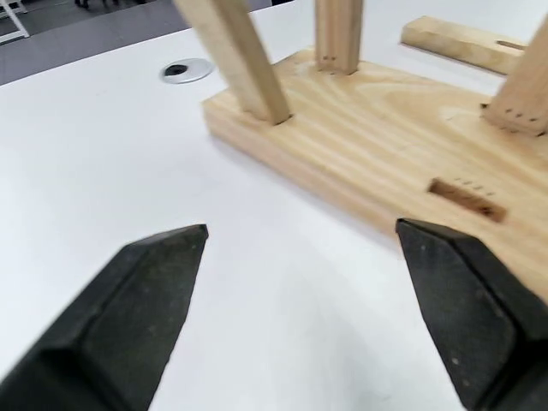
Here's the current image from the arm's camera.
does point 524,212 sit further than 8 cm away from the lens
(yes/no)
yes
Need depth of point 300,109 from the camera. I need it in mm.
210 mm
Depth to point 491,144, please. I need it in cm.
17.6 cm
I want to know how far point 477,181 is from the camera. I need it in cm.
15.7 cm
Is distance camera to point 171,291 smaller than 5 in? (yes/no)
yes
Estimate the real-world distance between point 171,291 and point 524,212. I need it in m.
0.181 m
